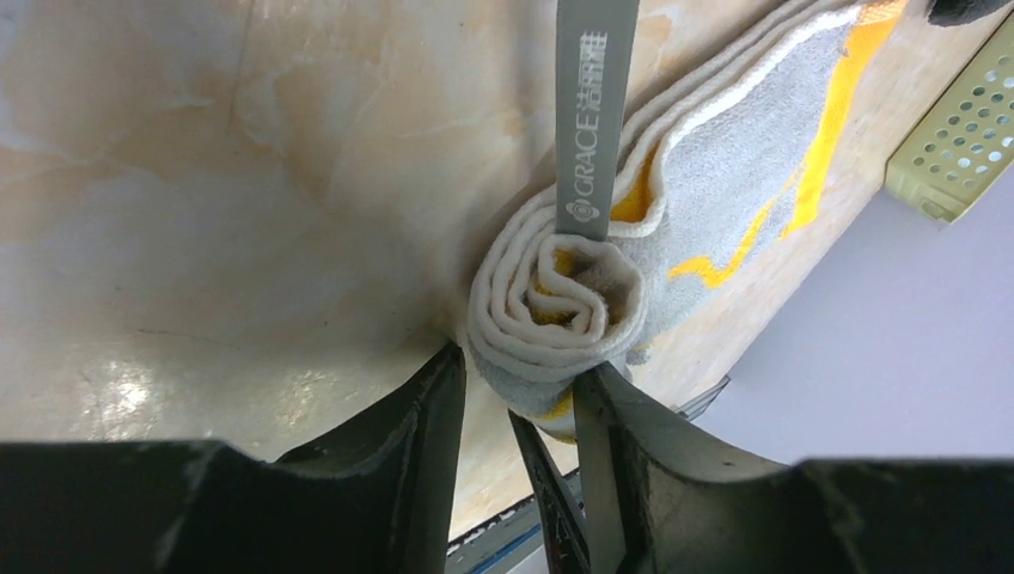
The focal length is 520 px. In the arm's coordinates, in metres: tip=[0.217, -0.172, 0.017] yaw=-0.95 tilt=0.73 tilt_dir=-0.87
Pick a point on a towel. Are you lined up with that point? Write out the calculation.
Towel: pixel (727, 142)
Where the gripper would land if lowered vertically: (515, 354)
Offset right in the picture ~ 0.085 m
Offset up in the picture ~ 0.036 m
Picture right, in the arm's axes = (cos(yaw), sin(yaw)) = (cos(-0.95), sin(-0.95)) = (0.582, -0.813)
Picture up, in the arm's axes = (-sin(yaw), cos(yaw)) = (0.813, 0.582)
Move = offset right * picture right + offset up * picture up = 0.085 * (0.582, -0.813) + 0.036 * (0.813, 0.582) = (0.079, -0.048) m
New position = tip + move = (0.217, -0.172) + (0.079, -0.048) = (0.296, -0.220) m
Distance to move = sqrt(0.079**2 + (-0.048)**2) = 0.092 m
Lined up (within 0.02 m)? 0.092 >= 0.02, so no
